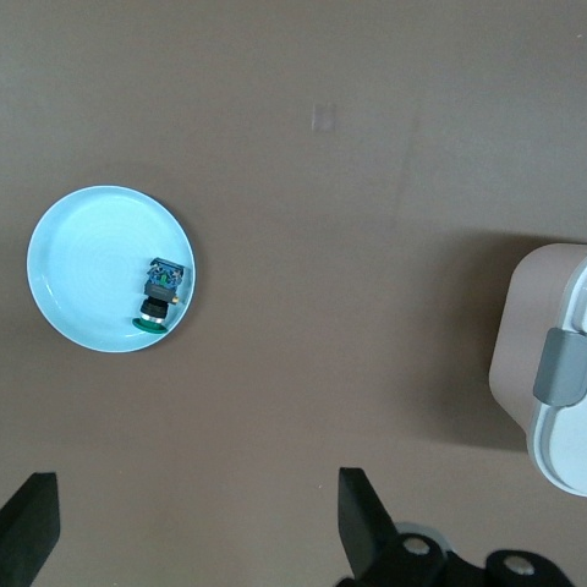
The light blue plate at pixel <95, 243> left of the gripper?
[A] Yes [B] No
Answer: [A]
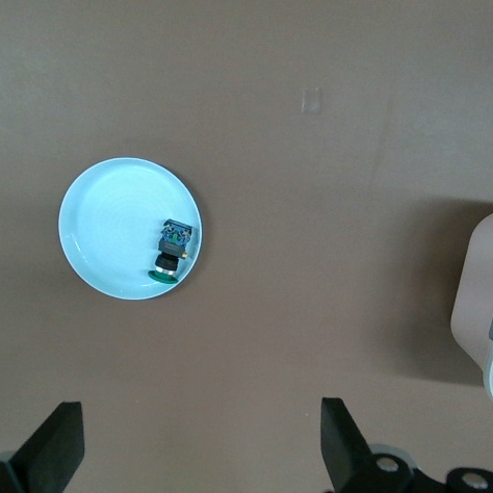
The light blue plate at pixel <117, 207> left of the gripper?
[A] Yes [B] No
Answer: [A]
